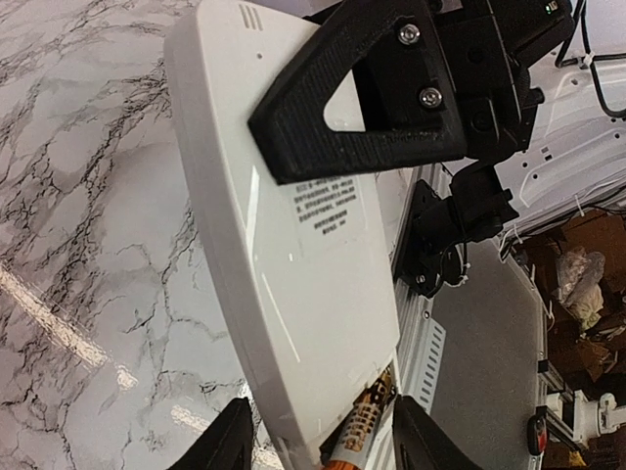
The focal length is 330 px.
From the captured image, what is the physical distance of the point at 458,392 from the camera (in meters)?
0.392

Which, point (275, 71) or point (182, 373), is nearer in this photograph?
point (275, 71)

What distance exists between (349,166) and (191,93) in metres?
0.037

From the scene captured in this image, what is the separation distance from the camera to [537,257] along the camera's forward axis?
1.810 metres

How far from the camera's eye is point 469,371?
0.425 meters

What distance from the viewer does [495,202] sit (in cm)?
33.6

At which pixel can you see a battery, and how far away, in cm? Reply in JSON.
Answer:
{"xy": [361, 429], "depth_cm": 8.4}

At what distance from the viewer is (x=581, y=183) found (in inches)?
19.80

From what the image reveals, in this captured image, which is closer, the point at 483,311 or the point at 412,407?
the point at 412,407

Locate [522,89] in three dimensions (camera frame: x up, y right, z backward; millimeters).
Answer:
(99, 132, -171)

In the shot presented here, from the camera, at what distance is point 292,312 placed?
0.222 ft

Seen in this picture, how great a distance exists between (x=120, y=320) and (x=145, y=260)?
0.051 meters

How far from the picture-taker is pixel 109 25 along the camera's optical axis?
10.97 inches

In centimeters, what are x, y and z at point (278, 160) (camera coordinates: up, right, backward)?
(1.5, -0.8, -6.0)

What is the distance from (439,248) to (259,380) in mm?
407

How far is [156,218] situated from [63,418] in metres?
0.173

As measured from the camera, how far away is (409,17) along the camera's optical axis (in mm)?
82

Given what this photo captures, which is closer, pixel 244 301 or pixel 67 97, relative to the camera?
pixel 244 301
